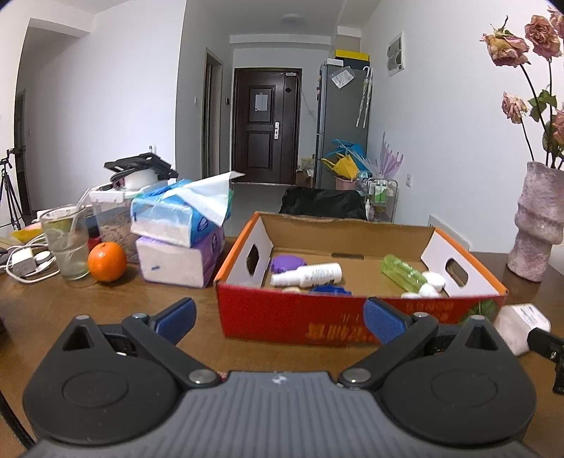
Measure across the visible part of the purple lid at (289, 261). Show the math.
Real size ≈ 4.9 cm
Endpoints: (271, 266), (302, 259)
Apparent size = sqrt((302 - 271)^2 + (266 - 259)^2) = 32 px
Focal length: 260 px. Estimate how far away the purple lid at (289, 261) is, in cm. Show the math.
Distance from the camera = focal length * real size / apparent size = 260 * 4.9 / 32 = 39.8 cm
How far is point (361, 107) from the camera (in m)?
2.558
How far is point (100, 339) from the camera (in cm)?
6.9
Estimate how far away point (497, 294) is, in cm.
21.5
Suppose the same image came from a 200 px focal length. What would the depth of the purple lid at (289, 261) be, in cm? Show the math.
Distance from the camera = focal length * real size / apparent size = 200 * 4.9 / 32 = 30.6 cm
